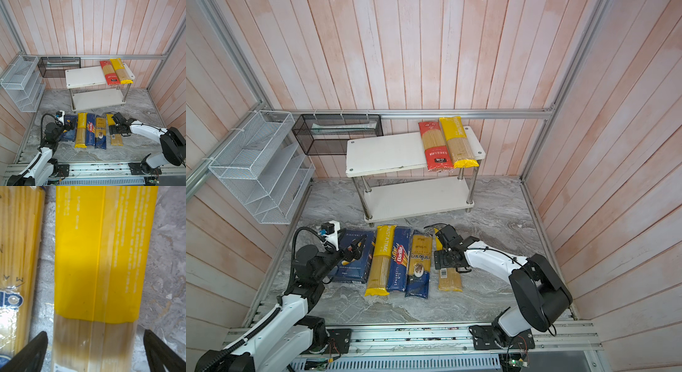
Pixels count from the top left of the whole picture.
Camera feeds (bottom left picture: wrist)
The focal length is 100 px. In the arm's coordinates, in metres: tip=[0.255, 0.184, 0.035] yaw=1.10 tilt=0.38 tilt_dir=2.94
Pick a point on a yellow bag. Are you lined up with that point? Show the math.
Yellow bag: pixel (97, 258)
Going straight down, the gripper lands at: (95, 322)
Error right in the image ≈ 0.004 m
Error up in the image ≈ 0.064 m
Image right, in the arm's axes = (cos(yaw), sin(yaw)) = (cos(1.10), sin(1.10)) = (0.454, 0.891)
Image up, in the arm's axes = (-sin(yaw), cos(yaw)) = (-0.891, 0.454)
Move = error right * image right + error up * image up = 0.004 * (0.454, 0.891) + 0.064 * (-0.891, 0.454) = (-0.055, 0.033) m
Target = tip + move = (0.255, 0.184) + (-0.055, 0.033) = (0.200, 0.217) m
Length of the move = sqrt((-0.055)^2 + 0.033^2) = 0.064 m
Lined up (within 0.02 m)? 0.064 >= 0.02, so no
